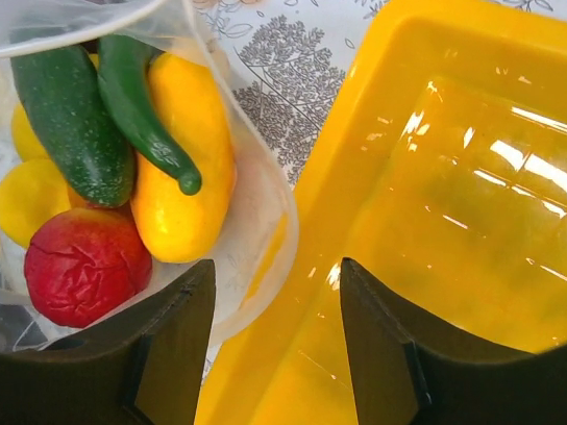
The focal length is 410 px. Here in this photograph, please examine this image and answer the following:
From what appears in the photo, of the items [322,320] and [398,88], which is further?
[322,320]

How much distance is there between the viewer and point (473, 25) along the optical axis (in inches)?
5.70

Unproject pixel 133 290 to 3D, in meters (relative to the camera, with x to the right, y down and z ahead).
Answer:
(-0.081, 0.042, 0.221)

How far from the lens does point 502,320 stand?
19.3 centimetres

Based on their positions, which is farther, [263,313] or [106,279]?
[106,279]

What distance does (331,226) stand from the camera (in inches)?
7.93

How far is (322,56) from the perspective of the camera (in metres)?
0.24

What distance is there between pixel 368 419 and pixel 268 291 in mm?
87

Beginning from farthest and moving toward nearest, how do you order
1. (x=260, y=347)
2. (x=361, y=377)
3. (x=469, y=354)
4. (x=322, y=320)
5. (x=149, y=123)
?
(x=322, y=320) → (x=260, y=347) → (x=149, y=123) → (x=361, y=377) → (x=469, y=354)

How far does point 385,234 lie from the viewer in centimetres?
21.9

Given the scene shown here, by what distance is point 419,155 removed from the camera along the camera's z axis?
210mm

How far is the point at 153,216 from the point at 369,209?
0.11 meters

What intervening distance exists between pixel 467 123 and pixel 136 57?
0.17 metres

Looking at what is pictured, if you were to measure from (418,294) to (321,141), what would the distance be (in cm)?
9.9

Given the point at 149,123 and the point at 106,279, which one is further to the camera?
the point at 106,279

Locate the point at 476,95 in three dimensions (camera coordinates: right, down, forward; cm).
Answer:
(9.3, -5.7, 19.8)

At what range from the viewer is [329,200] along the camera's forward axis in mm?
184

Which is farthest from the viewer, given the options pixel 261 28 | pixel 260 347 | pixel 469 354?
pixel 261 28

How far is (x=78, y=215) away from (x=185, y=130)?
0.243 feet

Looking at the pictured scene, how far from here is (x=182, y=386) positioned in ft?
0.33

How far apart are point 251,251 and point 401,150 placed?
0.11 metres

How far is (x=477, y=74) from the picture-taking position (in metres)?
0.18

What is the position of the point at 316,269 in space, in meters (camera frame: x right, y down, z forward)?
(0.017, 0.030, 0.213)
